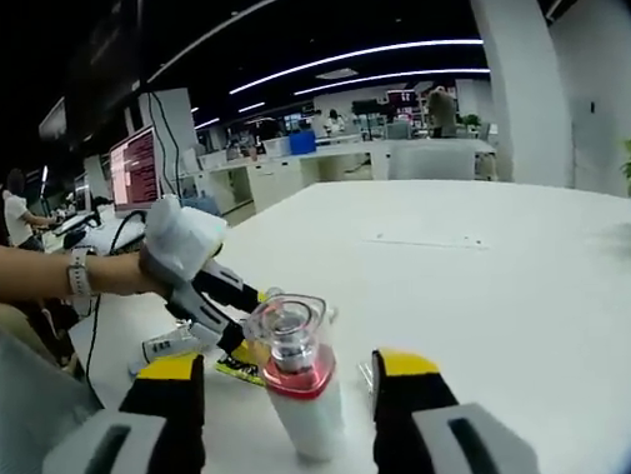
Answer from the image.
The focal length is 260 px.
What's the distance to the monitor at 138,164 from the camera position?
Roughly 567 millimeters.
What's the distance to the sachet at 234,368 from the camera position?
Roughly 287 millimeters.
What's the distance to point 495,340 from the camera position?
Roughly 250 millimeters.
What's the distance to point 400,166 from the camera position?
Roughly 1191 millimeters.
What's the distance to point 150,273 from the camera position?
Roughly 213 millimeters.
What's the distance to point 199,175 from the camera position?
Roughly 3541 millimeters.
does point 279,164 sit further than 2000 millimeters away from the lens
Yes.
